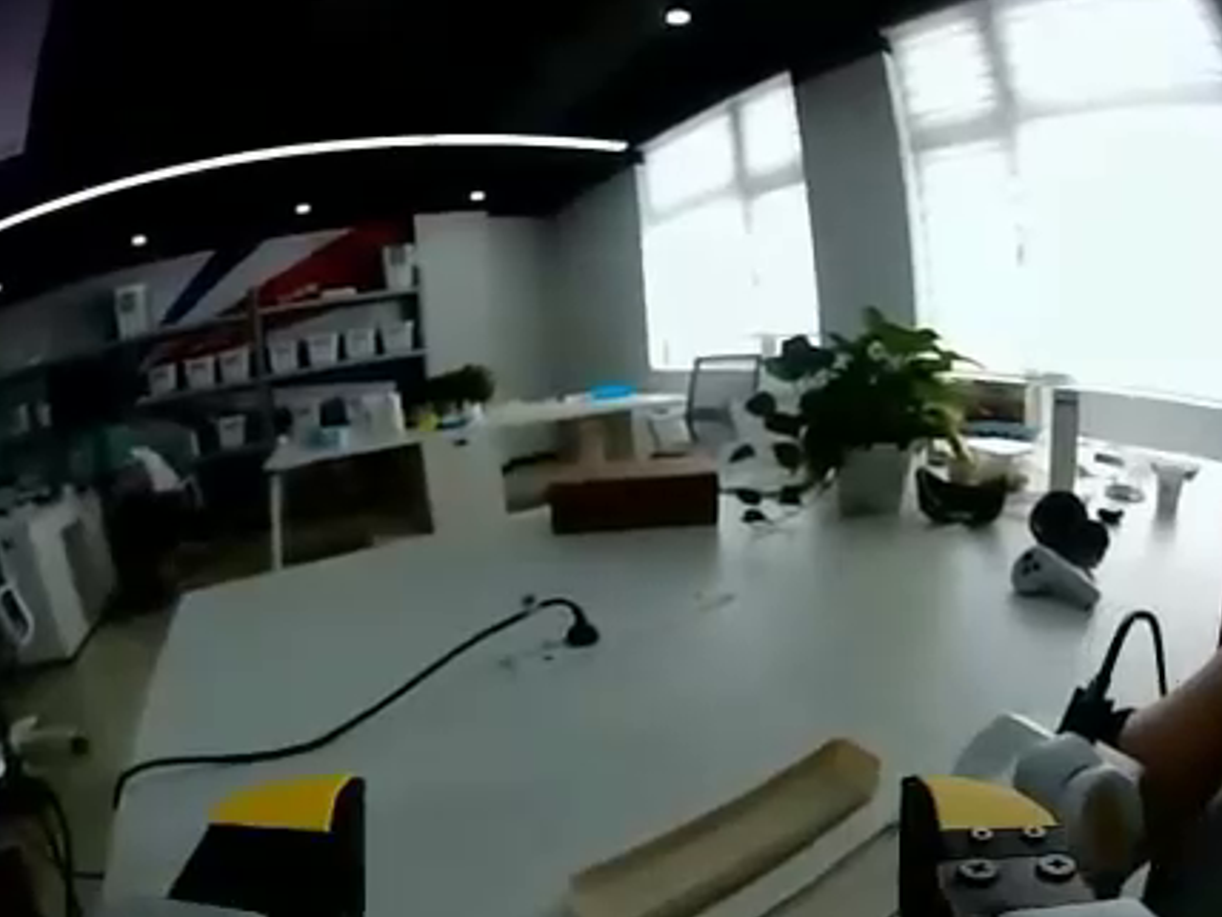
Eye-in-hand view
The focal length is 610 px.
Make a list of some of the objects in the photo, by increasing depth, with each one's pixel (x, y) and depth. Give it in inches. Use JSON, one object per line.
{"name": "black power cable", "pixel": [1092, 715], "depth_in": 5.6}
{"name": "black bowl", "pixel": [943, 498], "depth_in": 39.0}
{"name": "green potted plant", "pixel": [866, 404], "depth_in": 39.4}
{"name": "brown wooden box", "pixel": [675, 489], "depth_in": 42.1}
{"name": "green potted plant", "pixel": [463, 392], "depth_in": 135.6}
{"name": "office chair", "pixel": [720, 384], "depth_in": 135.9}
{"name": "white storage bin", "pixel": [398, 261], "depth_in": 208.3}

